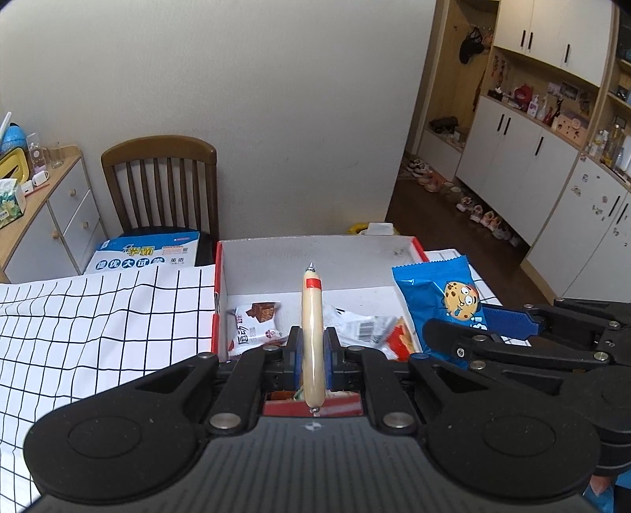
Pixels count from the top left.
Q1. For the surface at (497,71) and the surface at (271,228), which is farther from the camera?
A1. Looks like the surface at (497,71).

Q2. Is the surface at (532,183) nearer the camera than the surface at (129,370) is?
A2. no

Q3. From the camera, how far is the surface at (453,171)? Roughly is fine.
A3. Its depth is about 2.4 m.

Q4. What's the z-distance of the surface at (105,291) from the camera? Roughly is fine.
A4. Estimated at 0.4 m.

